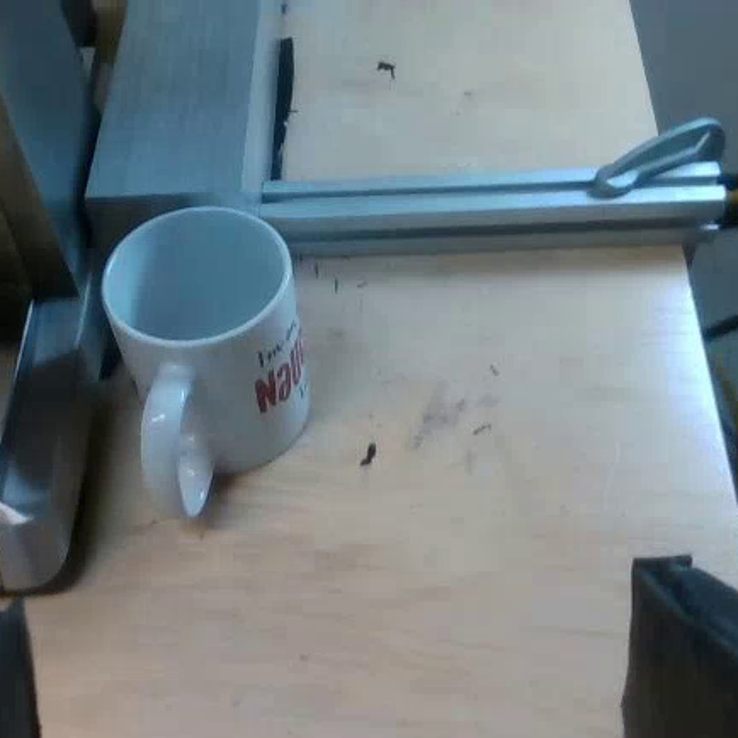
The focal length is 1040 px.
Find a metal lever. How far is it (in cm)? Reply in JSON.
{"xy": [662, 152], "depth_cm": 53.7}
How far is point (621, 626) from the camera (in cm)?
43.0
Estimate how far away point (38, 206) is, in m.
0.462
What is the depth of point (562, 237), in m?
0.557
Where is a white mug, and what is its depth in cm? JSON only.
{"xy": [210, 349], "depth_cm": 42.1}
